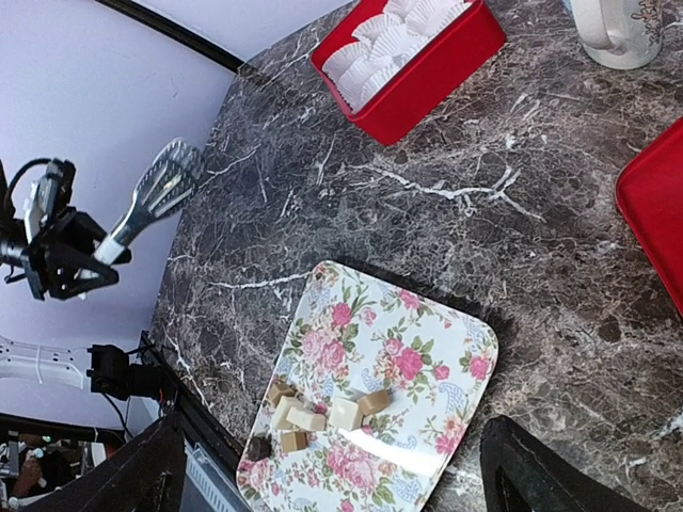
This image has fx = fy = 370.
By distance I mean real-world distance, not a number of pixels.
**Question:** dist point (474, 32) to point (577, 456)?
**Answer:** 350 mm

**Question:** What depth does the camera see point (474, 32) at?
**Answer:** 276 mm

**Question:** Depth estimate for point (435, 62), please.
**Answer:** 295 mm

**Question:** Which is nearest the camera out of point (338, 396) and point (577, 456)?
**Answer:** point (577, 456)

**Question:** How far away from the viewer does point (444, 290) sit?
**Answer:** 282 mm

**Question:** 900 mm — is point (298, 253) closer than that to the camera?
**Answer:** yes

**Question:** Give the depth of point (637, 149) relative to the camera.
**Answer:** 189 mm

